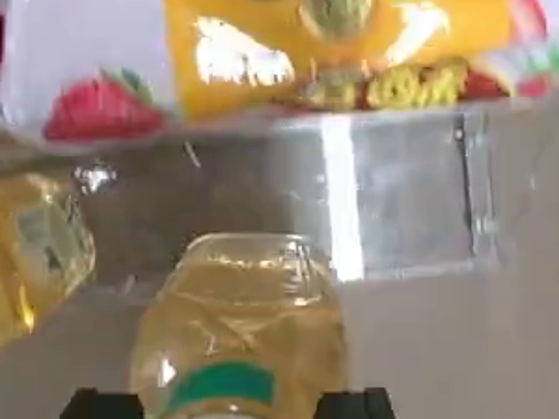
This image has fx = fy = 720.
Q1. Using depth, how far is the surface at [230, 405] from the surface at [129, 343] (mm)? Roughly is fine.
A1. The estimated distance from the surface at [129, 343] to the surface at [230, 405] is 236 mm.

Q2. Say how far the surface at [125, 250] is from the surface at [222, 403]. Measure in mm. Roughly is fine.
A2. The surface at [125, 250] and the surface at [222, 403] are 228 mm apart.

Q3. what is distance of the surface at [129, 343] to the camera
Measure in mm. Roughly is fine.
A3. The depth at the surface at [129, 343] is 359 mm.

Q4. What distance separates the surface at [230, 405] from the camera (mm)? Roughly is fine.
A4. The photo places the surface at [230, 405] at a depth of 134 mm.

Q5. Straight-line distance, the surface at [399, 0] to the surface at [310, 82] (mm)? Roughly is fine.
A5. Measured point to point, the surface at [399, 0] and the surface at [310, 82] are 29 mm apart.

